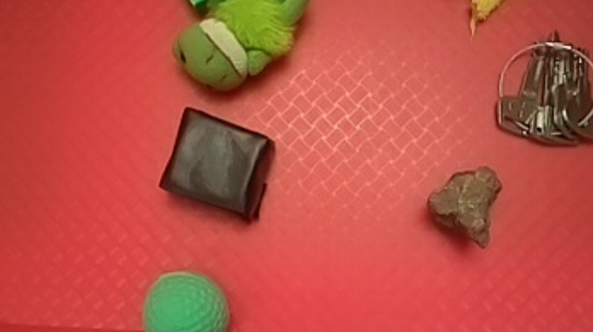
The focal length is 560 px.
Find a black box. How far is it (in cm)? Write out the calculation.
Pixel: (220, 162)
Edge pixels: (206, 203), (235, 125)
Apparent size = √((235 - 206)² + (203 - 125)²) = 83 px
Physical size ≈ 4.1 cm
Distance = focal length × physical size / apparent size = 560 × 4.1 / 83 = 27.7 cm
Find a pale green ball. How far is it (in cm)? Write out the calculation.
Pixel: (188, 314)
Edge pixels: (143, 314), (229, 314)
Apparent size = 229 - 143 = 86 px
Physical size ≈ 4.0 cm
Distance = focal length × physical size / apparent size = 560 × 4.0 / 86 = 26.0 cm
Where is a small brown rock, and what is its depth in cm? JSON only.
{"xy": [467, 206], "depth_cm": 27.4}
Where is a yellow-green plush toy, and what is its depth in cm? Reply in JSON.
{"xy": [239, 33], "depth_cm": 27.7}
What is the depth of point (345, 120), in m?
0.30
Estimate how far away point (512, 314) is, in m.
0.29
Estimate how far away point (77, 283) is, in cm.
29.1
